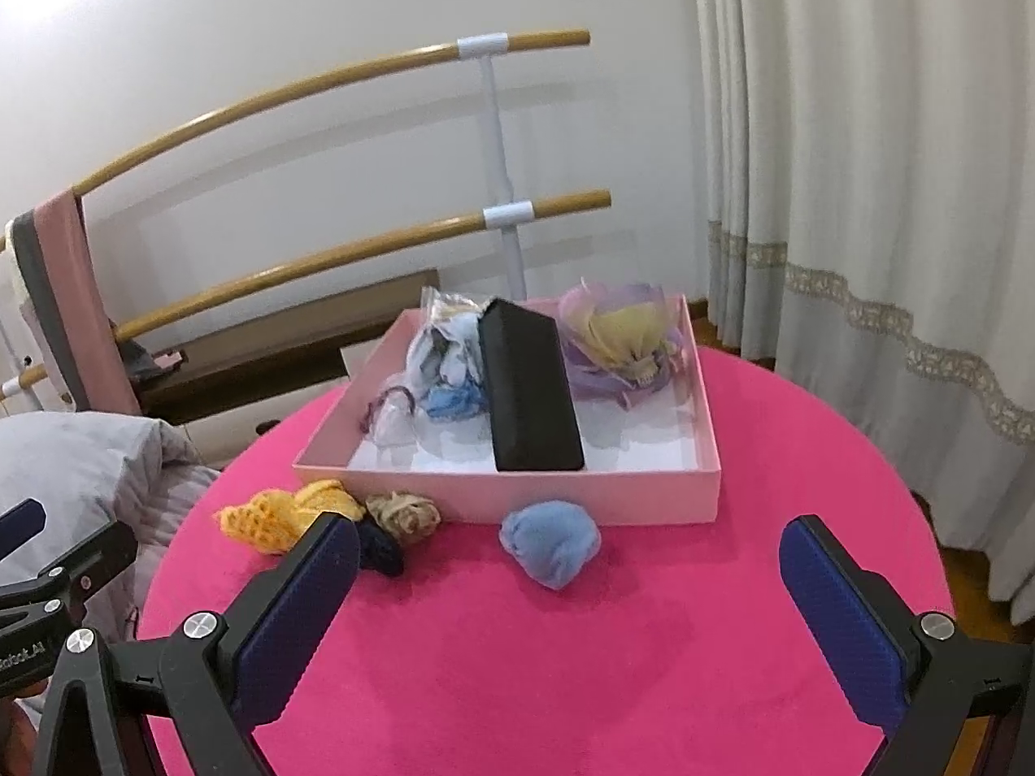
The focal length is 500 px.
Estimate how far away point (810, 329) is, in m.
1.299
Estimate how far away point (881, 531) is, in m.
0.261
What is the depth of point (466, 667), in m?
0.225
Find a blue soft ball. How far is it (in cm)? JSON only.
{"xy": [552, 539], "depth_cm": 25.9}
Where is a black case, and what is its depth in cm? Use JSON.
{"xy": [533, 422], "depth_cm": 31.4}
